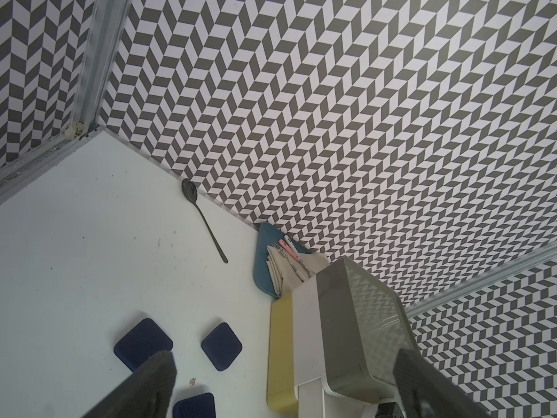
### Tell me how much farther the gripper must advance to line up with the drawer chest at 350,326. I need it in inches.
7.5 in

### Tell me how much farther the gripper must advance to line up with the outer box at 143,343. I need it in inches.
6.2 in

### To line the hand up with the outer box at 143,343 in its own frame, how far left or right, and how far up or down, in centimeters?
Left: 18.1 cm and down: 20.0 cm

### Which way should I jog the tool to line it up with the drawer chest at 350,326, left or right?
Right

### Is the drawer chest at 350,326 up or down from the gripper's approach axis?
Down

